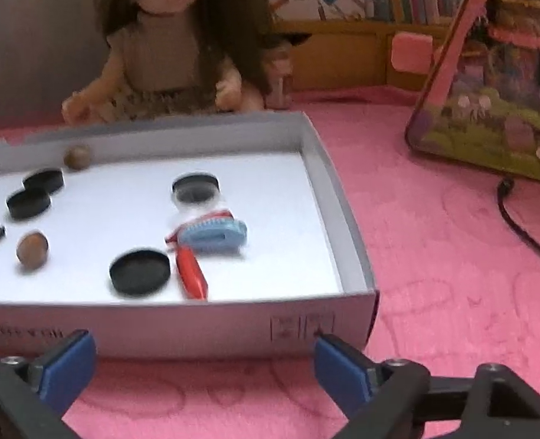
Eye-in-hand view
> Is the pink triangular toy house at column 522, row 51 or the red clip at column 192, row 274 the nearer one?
Closer: the red clip
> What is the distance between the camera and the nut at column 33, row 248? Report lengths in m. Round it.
About 0.23 m from the camera.
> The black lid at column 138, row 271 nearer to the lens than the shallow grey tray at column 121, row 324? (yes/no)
no
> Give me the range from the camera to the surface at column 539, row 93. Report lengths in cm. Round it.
Looks like 30 cm.
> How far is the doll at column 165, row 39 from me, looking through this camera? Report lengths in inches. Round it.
Maybe 16 in.
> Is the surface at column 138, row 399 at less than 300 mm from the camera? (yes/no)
yes
